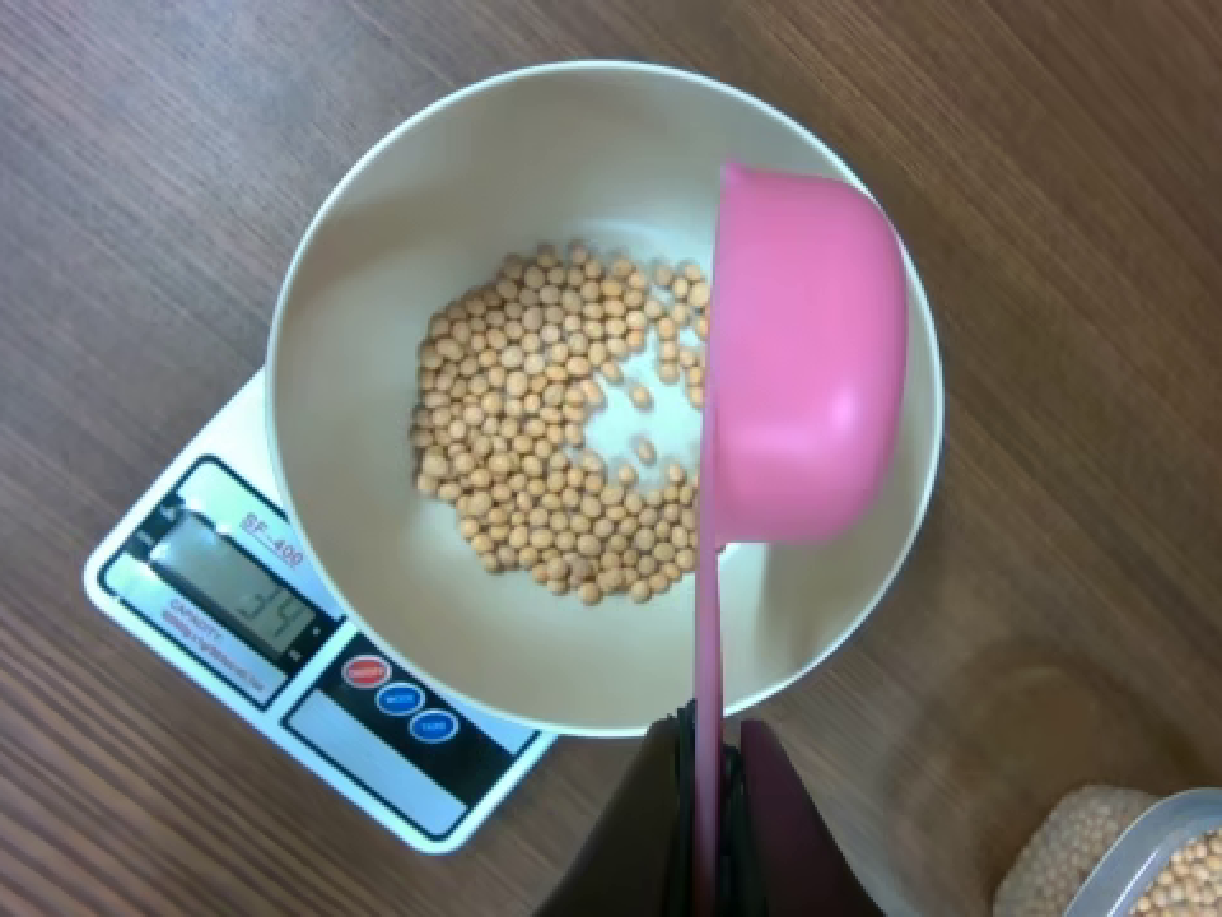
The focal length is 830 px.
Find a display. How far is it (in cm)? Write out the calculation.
Location: (197, 556)
Opposite edges: (167, 535), (294, 637)
Size in the image = sqrt((294 - 167)^2 + (637 - 535)^2) = 163 px
Real size ≈ 5.1 cm
Distance from the camera = focal length * real size / size in the image = 830 * 5.1 / 163 = 26.0 cm
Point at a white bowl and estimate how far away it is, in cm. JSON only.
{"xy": [571, 151], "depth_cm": 23.3}
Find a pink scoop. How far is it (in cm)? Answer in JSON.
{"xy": [808, 306], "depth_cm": 12.9}
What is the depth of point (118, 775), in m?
0.272
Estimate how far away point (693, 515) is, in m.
0.265
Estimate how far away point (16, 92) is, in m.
0.271
